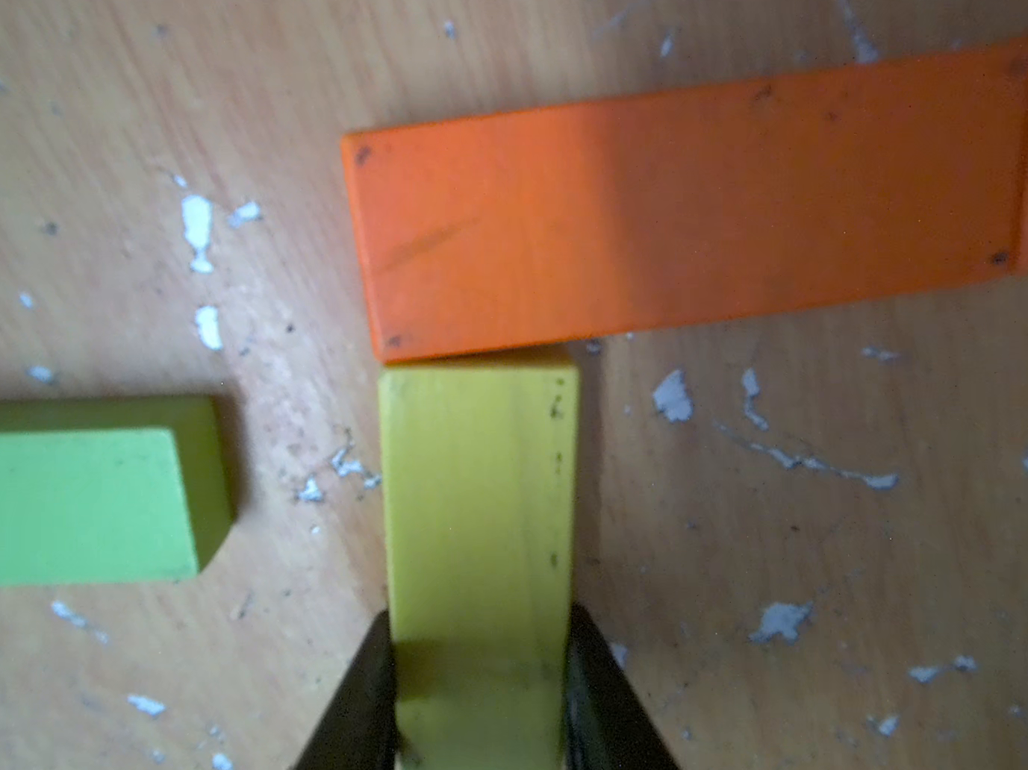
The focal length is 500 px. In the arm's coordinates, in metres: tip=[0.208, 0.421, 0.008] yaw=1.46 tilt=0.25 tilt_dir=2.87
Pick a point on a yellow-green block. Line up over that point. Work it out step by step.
Yellow-green block: pixel (44, 492)
Going straight down, the gripper lands at: (467, 636)
Gap right in the picture ≈ -0.065 m
Gap up in the picture ≈ 0.033 m
Picture right, in the arm's axes = (cos(yaw), sin(yaw)) = (cos(1.46), sin(1.46)) = (0.111, 0.994)
Picture up, in the arm's axes = (-sin(yaw), cos(yaw)) = (-0.994, 0.111)
Move = gap right × picture right + gap up × picture up = -0.065 × (0.111, 0.994) + 0.033 × (-0.994, 0.111) = (-0.040, -0.061) m
New position = tip + move = (0.208, 0.421) + (-0.040, -0.061) = (0.168, 0.360) m
Distance to move = √((-0.040)² + (-0.061)²) = 0.073 m
Lined up already (within 0.02 m)? 0.073 ≥ 0.02, so no
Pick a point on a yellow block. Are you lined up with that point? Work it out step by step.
Yellow block: pixel (477, 417)
Going straight down, the gripper lands at: (467, 636)
Gap right in the picture ≈ 0.001 m
Gap up in the picture ≈ 0.045 m
Picture right, in the arm's axes = (cos(yaw), sin(yaw)) = (cos(1.46), sin(1.46)) = (0.111, 0.994)
Picture up, in the arm's axes = (-sin(yaw), cos(yaw)) = (-0.994, 0.111)
Move = gap right × picture right + gap up × picture up = 0.001 × (0.111, 0.994) + 0.045 × (-0.994, 0.111) = (-0.045, 0.006) m
New position = tip + move = (0.208, 0.421) + (-0.045, 0.006) = (0.163, 0.427) m
Distance to move = √((-0.045)² + 0.006²) = 0.045 m
Lined up (within 0.02 m)? 0.045 ≥ 0.02, so no
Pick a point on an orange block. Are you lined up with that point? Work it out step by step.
Orange block: pixel (826, 187)
Going straight down, the gripper lands at: (467, 636)
Gap right in the picture ≈ 0.047 m
Gap up in the picture ≈ 0.076 m
Picture right, in the arm's axes = (cos(yaw), sin(yaw)) = (cos(1.46), sin(1.46)) = (0.111, 0.994)
Picture up, in the arm's axes = (-sin(yaw), cos(yaw)) = (-0.994, 0.111)
Move = gap right × picture right + gap up × picture up = 0.047 × (0.111, 0.994) + 0.076 × (-0.994, 0.111) = (-0.070, 0.055) m
New position = tip + move = (0.208, 0.421) + (-0.070, 0.055) = (0.138, 0.476) m
Distance to move = √((-0.070)² + 0.055²) = 0.089 m
Lined up (within 0.02 m)? 0.089 ≥ 0.02, so no
